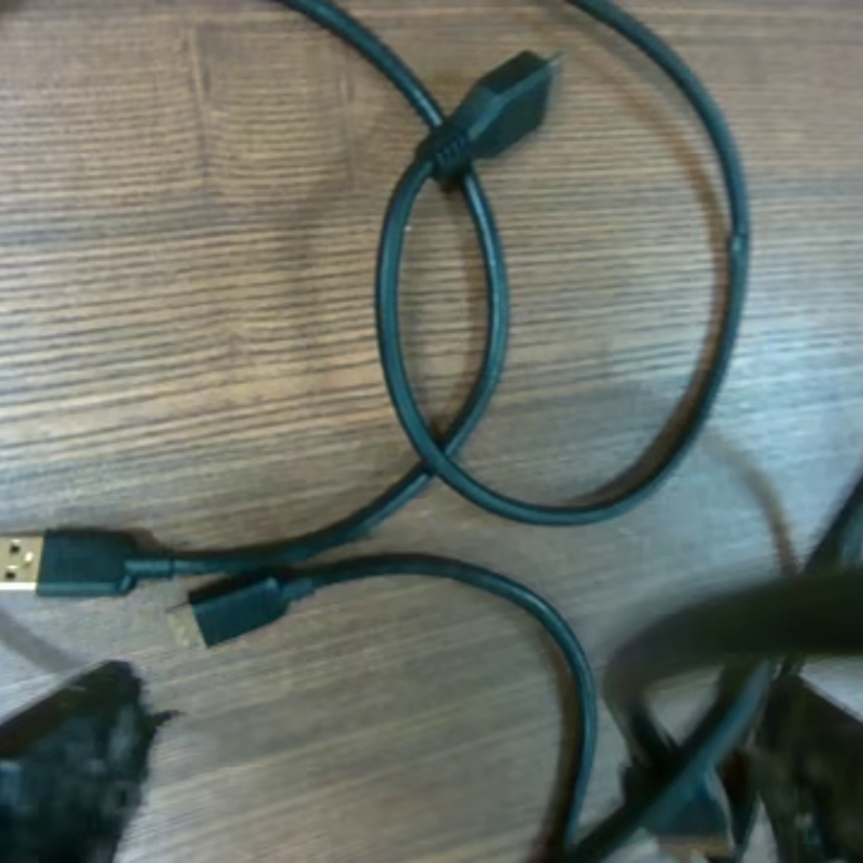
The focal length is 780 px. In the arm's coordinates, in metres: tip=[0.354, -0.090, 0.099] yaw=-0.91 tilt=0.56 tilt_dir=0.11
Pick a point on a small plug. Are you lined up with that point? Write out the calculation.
Small plug: at (499, 111)
Where the gripper would land: (325, 570)
Error right in the image ~ 0.040 m
Error up in the image ~ 0.116 m
Image right, in the arm's axes = (cos(yaw), sin(yaw)) = (cos(-0.91), sin(-0.91)) = (0.614, -0.790)
Image up, in the arm's axes = (-sin(yaw), cos(yaw)) = (0.790, 0.614)
Move = error right * image right + error up * image up = 0.040 * (0.614, -0.790) + 0.116 * (0.790, 0.614) = (0.116, 0.040) m
Target = tip + move = (0.354, -0.090) + (0.116, 0.040) = (0.470, -0.050) m
Length of the move = sqrt(0.116**2 + 0.040**2) = 0.123 m
Lined up (within 0.02 m)? 0.123 >= 0.02, so no
